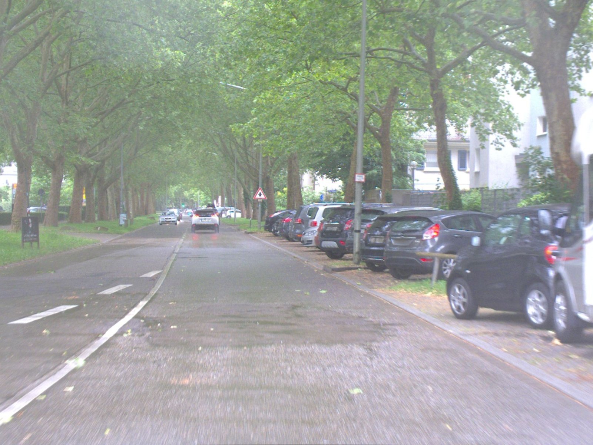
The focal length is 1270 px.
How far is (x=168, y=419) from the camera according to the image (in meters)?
9.37

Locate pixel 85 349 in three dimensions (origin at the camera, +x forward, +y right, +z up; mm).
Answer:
(14115, -2344, -1400)

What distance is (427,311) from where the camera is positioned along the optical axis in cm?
1926

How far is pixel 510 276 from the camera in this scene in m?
16.6

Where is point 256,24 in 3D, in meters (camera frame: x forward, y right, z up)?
(48.94, -1.54, 7.57)

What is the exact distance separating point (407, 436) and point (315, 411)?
1.18 metres

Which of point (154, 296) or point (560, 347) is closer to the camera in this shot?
point (560, 347)

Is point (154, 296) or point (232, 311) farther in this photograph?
point (154, 296)

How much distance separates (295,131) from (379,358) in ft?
195

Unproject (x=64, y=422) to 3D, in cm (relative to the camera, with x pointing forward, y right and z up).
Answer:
(924, -169, -144)

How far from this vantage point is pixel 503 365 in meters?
12.4

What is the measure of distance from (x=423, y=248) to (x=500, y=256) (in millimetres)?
8876

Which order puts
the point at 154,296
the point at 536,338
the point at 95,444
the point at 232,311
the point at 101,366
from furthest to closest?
the point at 154,296 → the point at 232,311 → the point at 536,338 → the point at 101,366 → the point at 95,444

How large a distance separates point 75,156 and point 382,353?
64.9 m

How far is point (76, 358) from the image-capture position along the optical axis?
13.4 metres

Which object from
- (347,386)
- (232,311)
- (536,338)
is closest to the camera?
(347,386)

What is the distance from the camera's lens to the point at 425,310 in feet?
63.8

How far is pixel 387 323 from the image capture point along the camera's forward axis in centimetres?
1745

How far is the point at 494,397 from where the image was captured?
34.6 feet

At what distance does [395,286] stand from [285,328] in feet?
30.8

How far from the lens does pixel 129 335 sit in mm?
15881

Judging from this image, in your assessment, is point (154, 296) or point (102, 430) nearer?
point (102, 430)

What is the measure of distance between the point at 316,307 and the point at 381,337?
180 inches
